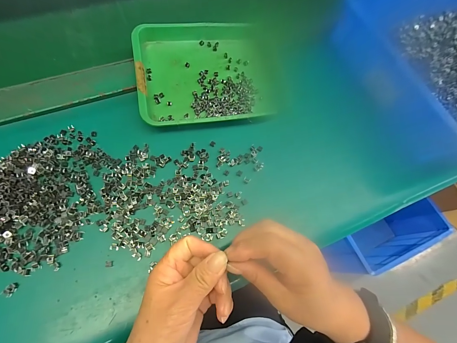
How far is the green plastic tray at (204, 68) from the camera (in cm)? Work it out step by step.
Edges: (135, 74), (274, 74)
True size ≈ 20.6 cm
Apparent size = 274 − 135 = 139 px
Focal length ≈ 240 px
Depth = focal length × true size ÷ apparent size = 240 × 20.6 ÷ 139 = 35.6 cm
